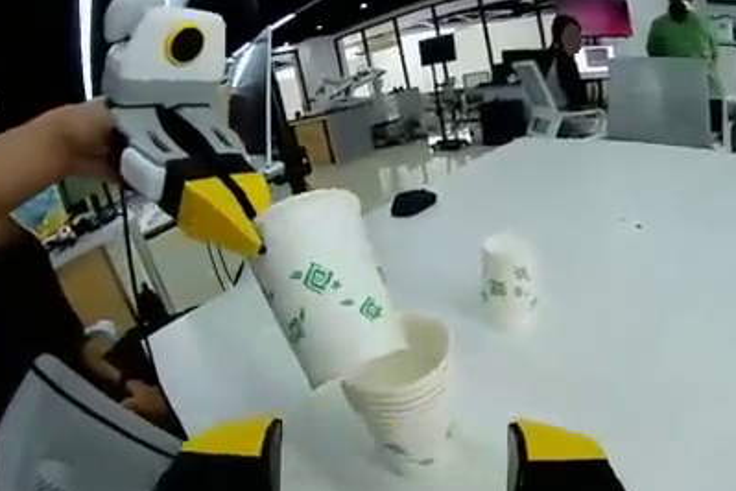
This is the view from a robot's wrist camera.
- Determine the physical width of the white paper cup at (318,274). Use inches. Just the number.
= 2.1
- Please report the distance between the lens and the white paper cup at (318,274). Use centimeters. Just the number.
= 17.4
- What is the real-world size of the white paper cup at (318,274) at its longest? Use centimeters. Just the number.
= 8.4
